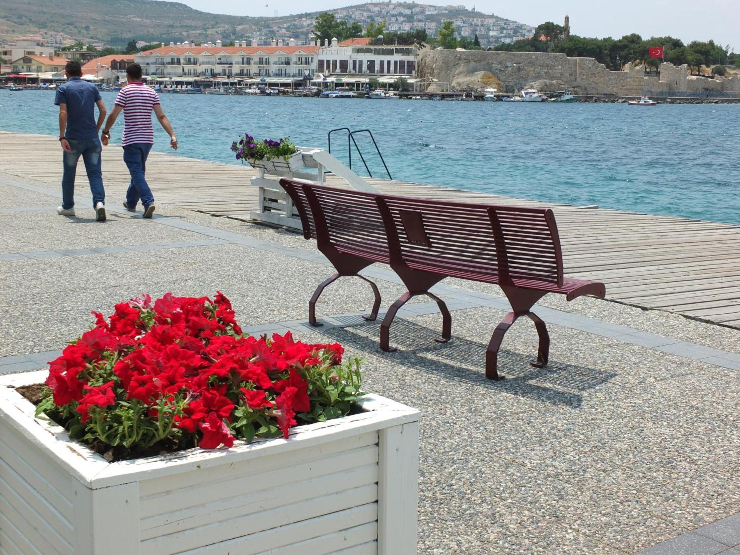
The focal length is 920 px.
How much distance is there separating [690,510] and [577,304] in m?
3.65

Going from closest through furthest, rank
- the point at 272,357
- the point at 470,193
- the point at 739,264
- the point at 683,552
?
the point at 272,357 → the point at 683,552 → the point at 739,264 → the point at 470,193

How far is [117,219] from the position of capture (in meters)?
10.5

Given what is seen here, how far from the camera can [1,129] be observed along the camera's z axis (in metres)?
42.3

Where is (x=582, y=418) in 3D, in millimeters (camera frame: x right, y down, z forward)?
(996, 659, 4293)

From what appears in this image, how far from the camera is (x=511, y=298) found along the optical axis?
5.04m

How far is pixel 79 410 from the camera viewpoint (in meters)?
2.19

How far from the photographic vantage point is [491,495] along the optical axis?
3418 millimetres

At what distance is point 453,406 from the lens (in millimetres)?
4402

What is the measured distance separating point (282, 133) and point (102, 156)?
38.3 metres

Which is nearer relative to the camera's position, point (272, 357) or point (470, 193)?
point (272, 357)

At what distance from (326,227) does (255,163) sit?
4.59m

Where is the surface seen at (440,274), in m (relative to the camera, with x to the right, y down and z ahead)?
(0.41, -0.02, 5.36)

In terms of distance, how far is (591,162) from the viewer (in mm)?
43594

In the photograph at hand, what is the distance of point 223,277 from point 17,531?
5.02 metres

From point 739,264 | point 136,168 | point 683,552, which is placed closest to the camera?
point 683,552

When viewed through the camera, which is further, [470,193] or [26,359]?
[470,193]

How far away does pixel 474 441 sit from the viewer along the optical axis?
3938mm

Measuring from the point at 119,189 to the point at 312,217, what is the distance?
8.09 metres

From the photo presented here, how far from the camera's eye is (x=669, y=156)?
49.0 meters

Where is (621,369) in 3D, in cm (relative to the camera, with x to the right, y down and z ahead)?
(140, 51, 512)

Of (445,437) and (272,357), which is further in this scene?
(445,437)

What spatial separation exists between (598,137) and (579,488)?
6547cm
